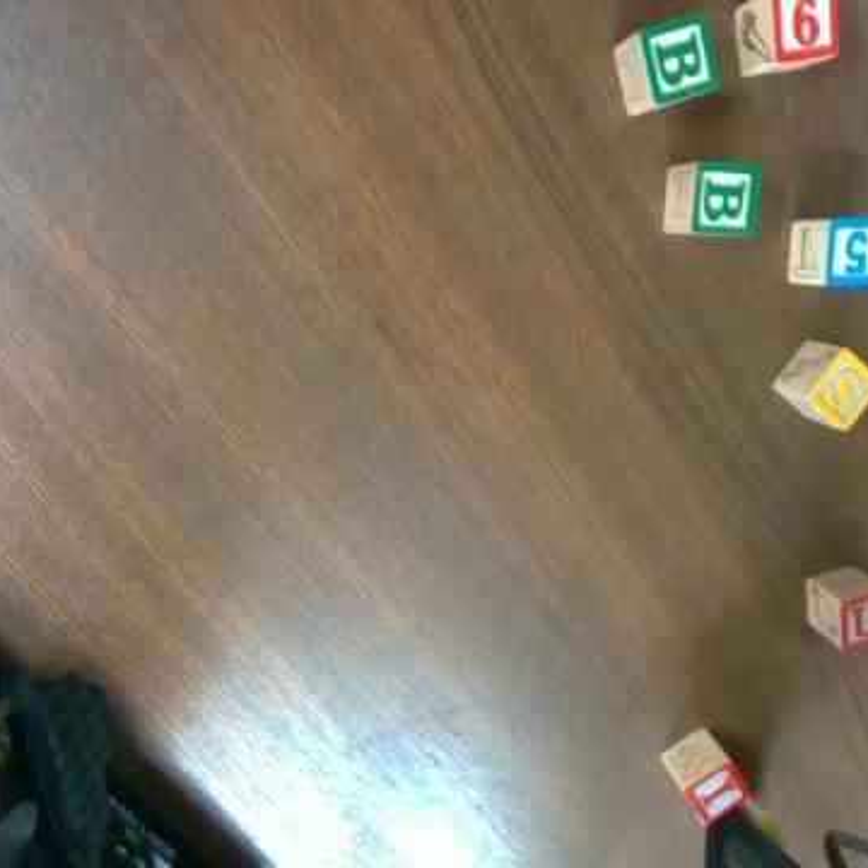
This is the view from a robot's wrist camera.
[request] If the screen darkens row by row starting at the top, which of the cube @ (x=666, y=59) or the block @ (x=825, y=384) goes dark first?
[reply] The cube
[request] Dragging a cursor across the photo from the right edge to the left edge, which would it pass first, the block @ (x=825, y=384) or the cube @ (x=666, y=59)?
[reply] The block
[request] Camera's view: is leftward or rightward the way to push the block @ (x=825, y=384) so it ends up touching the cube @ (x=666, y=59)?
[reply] Leftward
